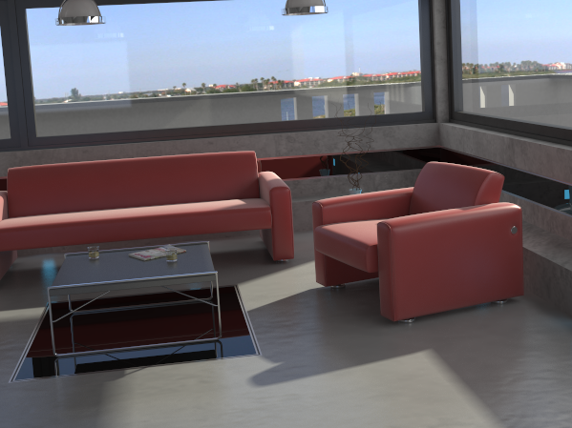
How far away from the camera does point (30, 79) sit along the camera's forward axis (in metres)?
8.27

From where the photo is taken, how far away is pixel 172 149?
27.8ft

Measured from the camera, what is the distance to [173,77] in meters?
8.52

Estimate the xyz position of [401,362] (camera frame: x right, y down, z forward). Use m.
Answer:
(0.65, 0.83, 4.77)

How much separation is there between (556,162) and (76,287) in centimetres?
352

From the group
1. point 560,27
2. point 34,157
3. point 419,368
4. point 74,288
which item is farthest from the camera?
point 34,157

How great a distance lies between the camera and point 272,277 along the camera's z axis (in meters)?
6.76

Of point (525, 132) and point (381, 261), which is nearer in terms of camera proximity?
point (381, 261)

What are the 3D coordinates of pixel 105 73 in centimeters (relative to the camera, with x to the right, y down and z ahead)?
(-180, -140, 842)

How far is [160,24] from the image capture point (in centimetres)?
841

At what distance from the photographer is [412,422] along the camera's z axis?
13.1 feet

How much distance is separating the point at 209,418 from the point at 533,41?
430 centimetres

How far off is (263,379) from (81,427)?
3.24ft

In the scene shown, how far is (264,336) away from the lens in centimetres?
537

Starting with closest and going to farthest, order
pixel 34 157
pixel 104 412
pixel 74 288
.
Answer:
pixel 104 412, pixel 74 288, pixel 34 157

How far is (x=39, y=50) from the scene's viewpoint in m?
8.29

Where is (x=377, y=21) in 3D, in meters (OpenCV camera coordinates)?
(0.96, -2.01, 8.71)

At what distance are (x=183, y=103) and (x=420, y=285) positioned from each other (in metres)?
4.03

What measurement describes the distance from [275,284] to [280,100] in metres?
2.75

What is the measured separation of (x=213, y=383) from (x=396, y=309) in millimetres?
1338

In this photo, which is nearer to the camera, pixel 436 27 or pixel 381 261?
pixel 381 261

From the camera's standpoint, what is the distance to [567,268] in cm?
537

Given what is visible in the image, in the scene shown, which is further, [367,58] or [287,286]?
[367,58]
